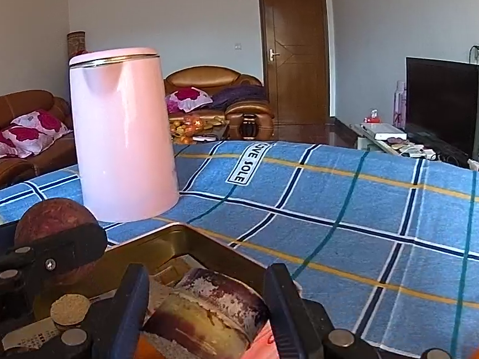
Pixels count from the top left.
Assuming identical actual sizes, which would cover fewer pixels: the pink kettle or the dark brown round fruit @ 51,216?
The pink kettle
If I tell someone to run a cable straight from the camera to one object, which needs more cable, the pink kettle or the dark brown round fruit @ 51,216?
The pink kettle
Because of the pink kettle, which side of the frame is the risky lane, left or right?
Left
Suppose the image is rotated 180 degrees. Which of the dark brown round fruit @ 51,216 or the pink kettle would end up nearer the bottom edge?
The pink kettle
